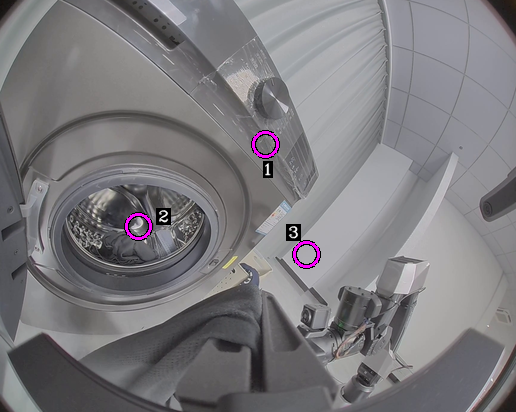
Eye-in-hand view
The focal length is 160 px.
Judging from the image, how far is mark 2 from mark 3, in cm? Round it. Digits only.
244
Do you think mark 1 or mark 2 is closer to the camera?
mark 1
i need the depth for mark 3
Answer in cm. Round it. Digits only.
245
